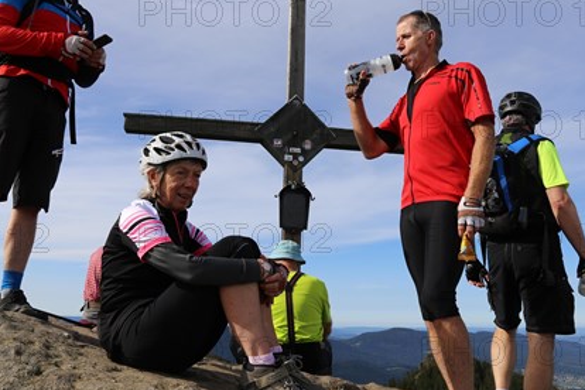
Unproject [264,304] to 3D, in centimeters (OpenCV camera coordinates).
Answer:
(-17, 67, 389)

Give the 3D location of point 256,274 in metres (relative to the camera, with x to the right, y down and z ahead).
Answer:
(-0.20, 0.45, 3.58)

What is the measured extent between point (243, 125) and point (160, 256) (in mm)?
4832

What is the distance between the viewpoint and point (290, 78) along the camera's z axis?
8682 mm

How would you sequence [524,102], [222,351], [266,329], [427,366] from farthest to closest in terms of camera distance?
[427,366] → [222,351] → [524,102] → [266,329]

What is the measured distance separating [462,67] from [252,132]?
4239 mm

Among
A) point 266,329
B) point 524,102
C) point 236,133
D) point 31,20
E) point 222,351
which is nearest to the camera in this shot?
point 266,329

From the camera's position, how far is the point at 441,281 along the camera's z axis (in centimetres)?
404

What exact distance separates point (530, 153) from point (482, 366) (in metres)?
13.2

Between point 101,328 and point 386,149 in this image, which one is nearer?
point 101,328

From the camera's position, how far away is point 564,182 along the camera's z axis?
5.11 metres

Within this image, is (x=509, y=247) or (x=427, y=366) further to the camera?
(x=427, y=366)

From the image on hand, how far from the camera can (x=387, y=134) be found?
5120mm

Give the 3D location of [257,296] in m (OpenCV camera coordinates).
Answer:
(-0.20, 0.58, 3.67)

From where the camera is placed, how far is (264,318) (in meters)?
3.88

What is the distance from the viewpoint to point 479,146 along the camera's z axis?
4.11 meters

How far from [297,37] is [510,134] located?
4.08 m

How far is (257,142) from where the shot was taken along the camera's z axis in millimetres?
8326

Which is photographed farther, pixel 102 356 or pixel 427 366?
pixel 427 366

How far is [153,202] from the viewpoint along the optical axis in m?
4.14

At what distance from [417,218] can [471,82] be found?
100 centimetres

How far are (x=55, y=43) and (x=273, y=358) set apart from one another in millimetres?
2892

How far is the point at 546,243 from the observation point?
16.7 feet
